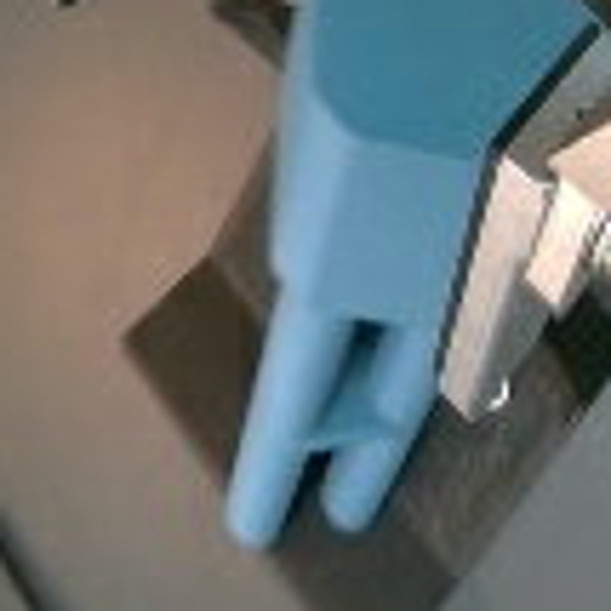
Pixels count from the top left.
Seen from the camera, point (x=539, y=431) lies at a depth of 0.27 meters.
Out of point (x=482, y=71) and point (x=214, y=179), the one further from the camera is point (x=214, y=179).
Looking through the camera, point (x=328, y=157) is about 0.16 meters away.
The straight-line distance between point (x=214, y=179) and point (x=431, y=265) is 0.16 meters.
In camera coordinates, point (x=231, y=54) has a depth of 0.32 meters.
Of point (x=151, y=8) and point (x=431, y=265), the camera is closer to point (x=431, y=265).
